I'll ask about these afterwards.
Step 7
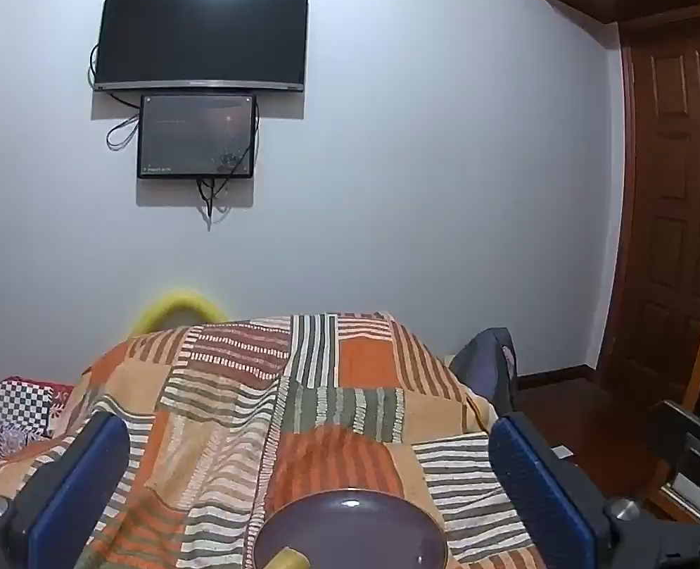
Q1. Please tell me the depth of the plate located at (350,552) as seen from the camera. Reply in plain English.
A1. 38.9cm from the camera.

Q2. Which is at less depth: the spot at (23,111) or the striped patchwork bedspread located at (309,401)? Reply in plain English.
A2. Should be the striped patchwork bedspread located at (309,401).

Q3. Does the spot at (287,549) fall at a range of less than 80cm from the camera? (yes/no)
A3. yes

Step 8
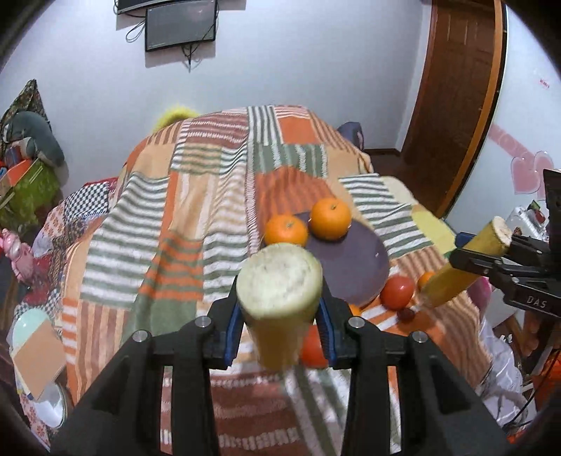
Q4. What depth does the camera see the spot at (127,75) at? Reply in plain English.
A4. About 75.5cm.

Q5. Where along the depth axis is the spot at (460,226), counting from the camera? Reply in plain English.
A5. I'd say 103.1cm.

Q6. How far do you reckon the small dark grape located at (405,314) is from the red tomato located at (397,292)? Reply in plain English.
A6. Approximately 3.6cm.

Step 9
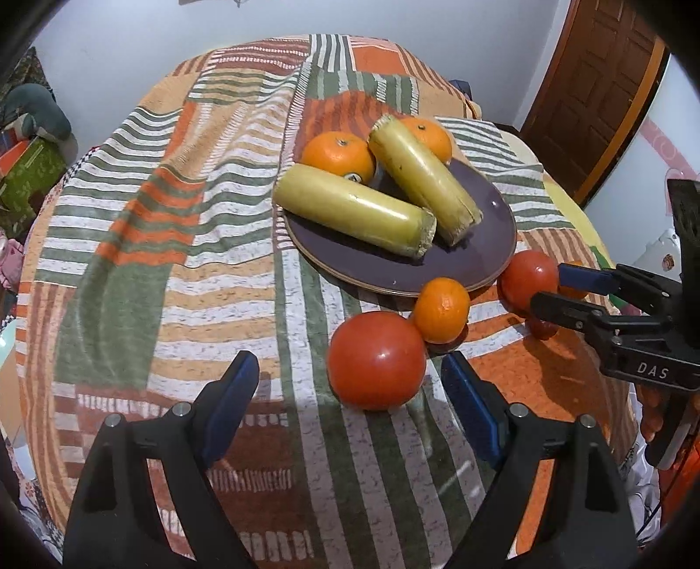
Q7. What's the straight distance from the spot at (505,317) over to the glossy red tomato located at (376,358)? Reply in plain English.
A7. Best guess: 11.7cm.

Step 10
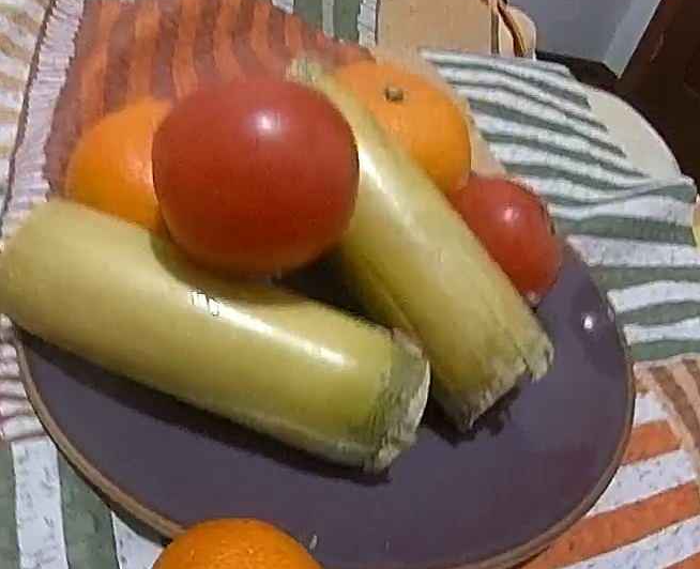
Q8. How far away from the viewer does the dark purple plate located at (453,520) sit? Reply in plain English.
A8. I'd estimate 15.9cm.

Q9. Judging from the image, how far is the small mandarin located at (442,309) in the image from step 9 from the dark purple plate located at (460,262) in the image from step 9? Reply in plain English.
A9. The distance is about 7.7cm.

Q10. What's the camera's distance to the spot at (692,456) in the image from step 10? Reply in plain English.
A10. I'd say 21.5cm.

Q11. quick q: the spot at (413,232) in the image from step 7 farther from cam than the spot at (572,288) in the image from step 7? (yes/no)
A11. no

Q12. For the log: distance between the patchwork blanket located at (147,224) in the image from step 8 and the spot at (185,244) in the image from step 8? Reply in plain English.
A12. Roughly 9.2cm.

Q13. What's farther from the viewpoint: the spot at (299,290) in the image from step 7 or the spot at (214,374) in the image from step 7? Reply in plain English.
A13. The more distant is the spot at (299,290) in the image from step 7.

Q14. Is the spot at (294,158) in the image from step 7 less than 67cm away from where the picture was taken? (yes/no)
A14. no

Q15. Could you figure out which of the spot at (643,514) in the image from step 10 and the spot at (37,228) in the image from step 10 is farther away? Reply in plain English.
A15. The spot at (643,514) in the image from step 10 lies farther out.

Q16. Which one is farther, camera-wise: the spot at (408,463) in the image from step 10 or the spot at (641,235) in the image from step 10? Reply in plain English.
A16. The spot at (641,235) in the image from step 10 is deeper.

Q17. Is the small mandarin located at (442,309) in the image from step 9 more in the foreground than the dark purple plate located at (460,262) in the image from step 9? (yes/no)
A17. yes

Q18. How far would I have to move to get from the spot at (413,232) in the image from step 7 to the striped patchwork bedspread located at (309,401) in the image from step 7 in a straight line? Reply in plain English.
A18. Somewhere around 112.5cm.

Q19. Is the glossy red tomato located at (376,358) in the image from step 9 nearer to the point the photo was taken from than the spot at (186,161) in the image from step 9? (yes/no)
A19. yes

